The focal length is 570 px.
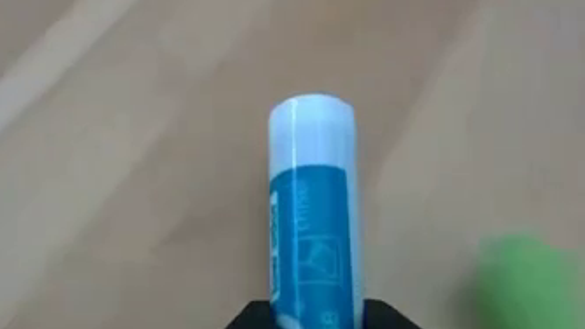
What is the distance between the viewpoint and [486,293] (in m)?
0.117

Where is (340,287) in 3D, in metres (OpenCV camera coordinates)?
(0.008, 0.021, 0.096)

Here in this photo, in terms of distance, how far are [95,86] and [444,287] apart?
98mm

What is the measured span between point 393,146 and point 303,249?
53 millimetres

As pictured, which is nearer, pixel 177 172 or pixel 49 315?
pixel 49 315

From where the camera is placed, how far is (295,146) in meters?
0.110

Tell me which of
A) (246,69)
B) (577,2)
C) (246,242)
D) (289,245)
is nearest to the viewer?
(289,245)

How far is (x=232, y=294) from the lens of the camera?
118 millimetres

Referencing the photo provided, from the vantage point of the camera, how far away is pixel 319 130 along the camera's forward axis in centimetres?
11.0

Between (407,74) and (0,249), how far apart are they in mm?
109

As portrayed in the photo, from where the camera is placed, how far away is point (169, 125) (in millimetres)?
140

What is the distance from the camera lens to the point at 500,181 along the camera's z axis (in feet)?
0.459

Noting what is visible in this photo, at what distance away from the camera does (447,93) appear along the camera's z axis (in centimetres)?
15.4

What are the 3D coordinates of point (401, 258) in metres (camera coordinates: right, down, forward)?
(0.024, 0.021, 0.126)

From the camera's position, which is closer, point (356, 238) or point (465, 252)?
point (356, 238)

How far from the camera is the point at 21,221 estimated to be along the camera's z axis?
0.401 ft

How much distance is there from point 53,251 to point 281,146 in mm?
55

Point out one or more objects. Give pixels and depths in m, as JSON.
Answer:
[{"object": "green marker", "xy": [535, 308], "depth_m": 0.109}]
